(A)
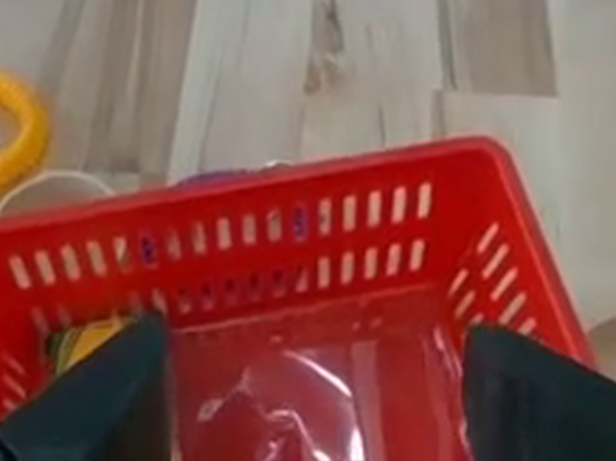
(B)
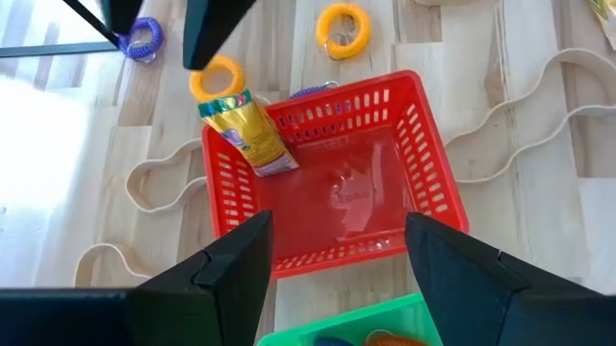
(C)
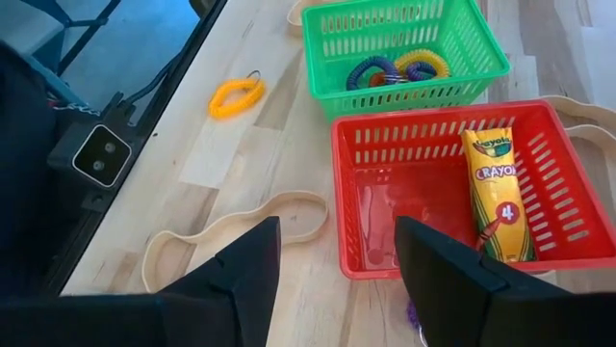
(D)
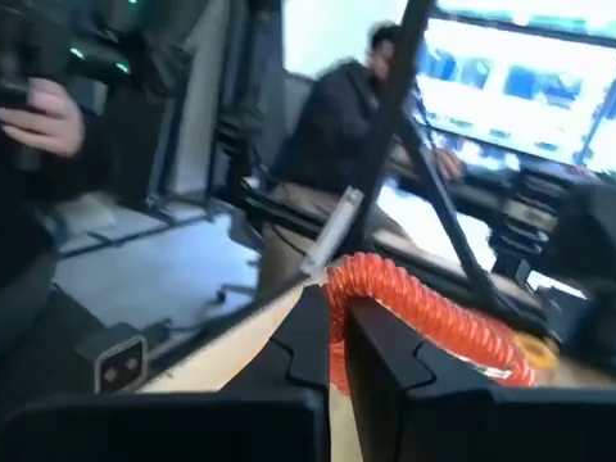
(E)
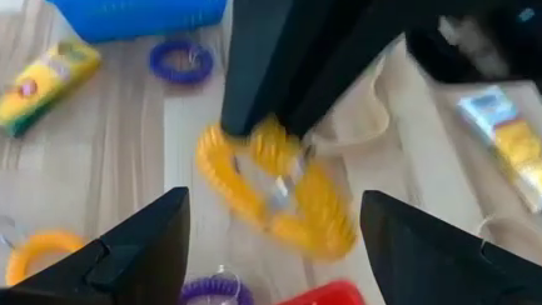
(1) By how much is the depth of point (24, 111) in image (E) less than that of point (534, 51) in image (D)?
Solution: 2.687 meters
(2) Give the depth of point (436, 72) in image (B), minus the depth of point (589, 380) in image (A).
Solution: 0.173 meters
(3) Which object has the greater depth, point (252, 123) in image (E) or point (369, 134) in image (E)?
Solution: point (369, 134) in image (E)
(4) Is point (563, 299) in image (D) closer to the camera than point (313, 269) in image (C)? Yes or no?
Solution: no
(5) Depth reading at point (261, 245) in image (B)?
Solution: ~0.089 meters
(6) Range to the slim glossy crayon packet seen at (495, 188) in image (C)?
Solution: ~0.210 meters
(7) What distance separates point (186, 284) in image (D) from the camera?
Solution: ~2.064 meters
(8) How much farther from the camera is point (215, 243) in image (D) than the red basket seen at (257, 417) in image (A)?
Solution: 2.319 meters
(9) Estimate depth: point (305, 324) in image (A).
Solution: ~0.275 meters
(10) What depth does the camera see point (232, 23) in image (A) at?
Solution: ~0.341 meters
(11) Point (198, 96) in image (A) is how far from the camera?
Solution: ~0.323 meters
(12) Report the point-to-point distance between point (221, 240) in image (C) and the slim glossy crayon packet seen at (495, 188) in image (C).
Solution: ~0.207 meters
